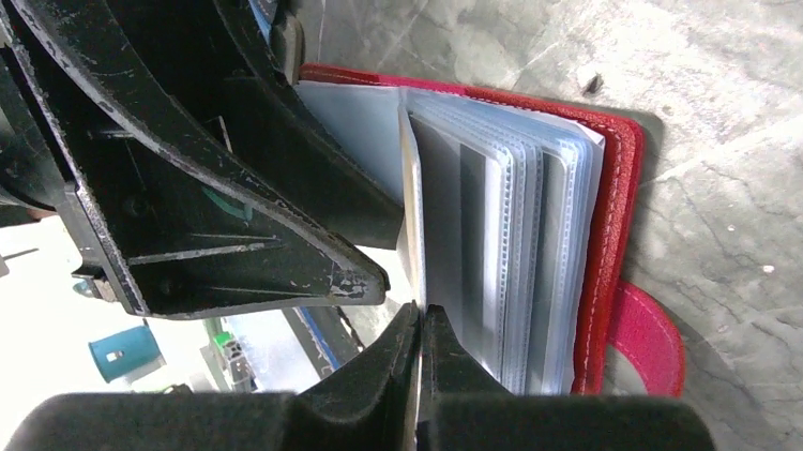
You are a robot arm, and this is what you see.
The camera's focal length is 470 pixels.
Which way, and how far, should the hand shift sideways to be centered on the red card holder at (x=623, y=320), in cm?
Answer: 5.3cm right
